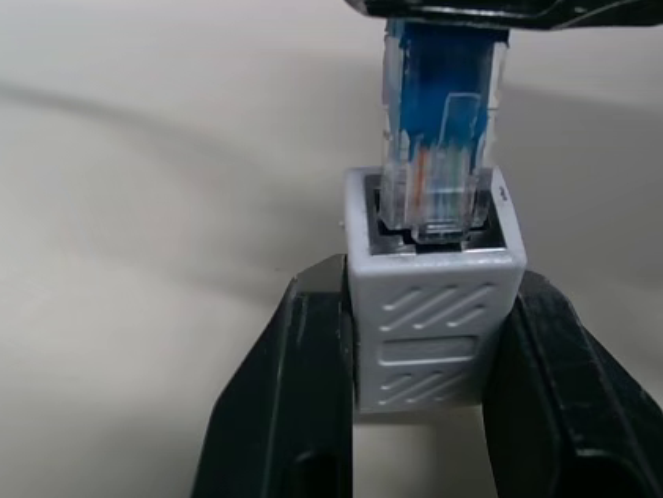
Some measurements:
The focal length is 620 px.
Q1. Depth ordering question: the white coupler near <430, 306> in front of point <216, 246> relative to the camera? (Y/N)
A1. Y.

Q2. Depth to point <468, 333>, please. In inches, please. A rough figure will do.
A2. 3

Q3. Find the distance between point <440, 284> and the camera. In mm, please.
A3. 73

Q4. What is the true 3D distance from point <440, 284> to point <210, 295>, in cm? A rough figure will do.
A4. 6

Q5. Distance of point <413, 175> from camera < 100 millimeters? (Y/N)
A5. Y.

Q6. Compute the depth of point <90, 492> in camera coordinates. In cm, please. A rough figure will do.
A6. 9

